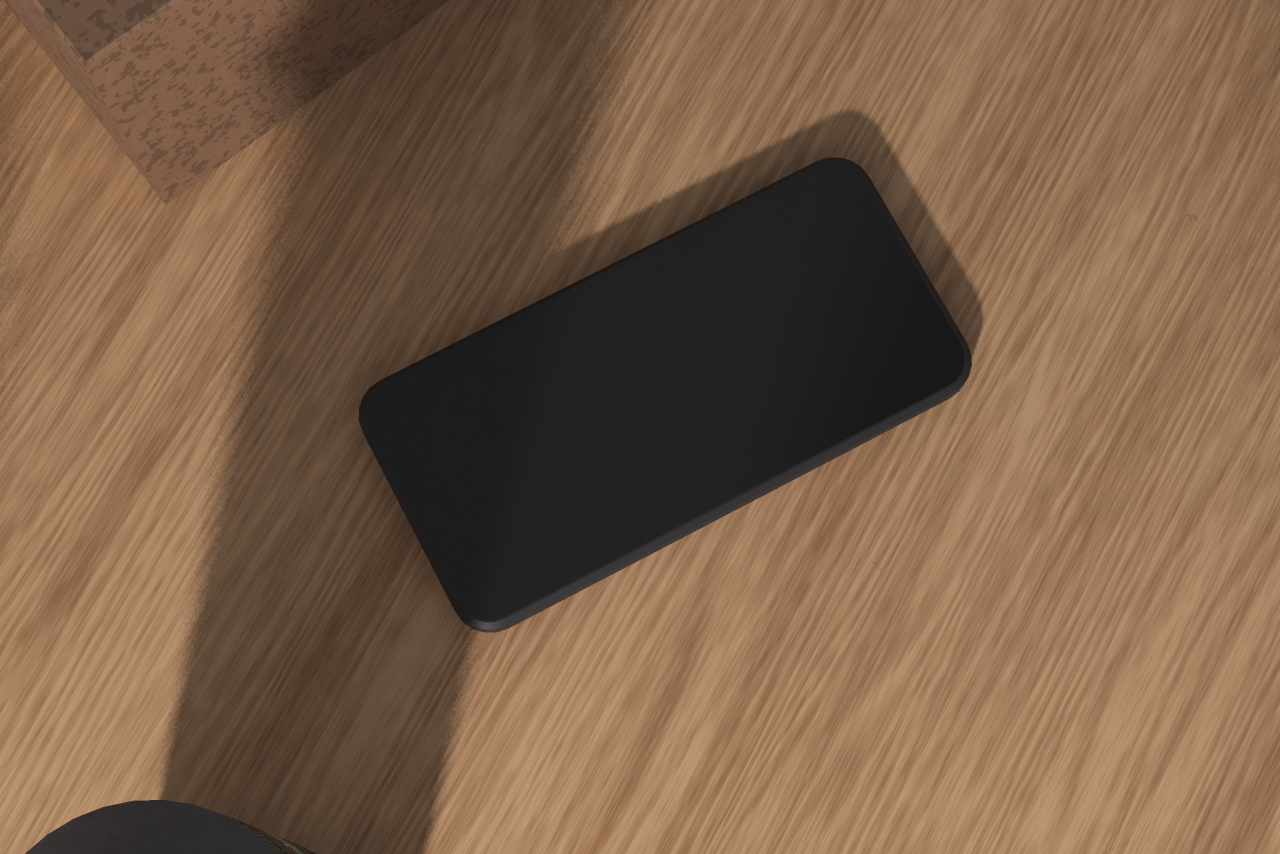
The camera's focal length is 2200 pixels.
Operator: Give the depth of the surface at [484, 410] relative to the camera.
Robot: ~54.1cm.
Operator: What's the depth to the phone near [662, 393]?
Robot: ~54.2cm.
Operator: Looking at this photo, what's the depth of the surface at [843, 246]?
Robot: ~55.2cm.
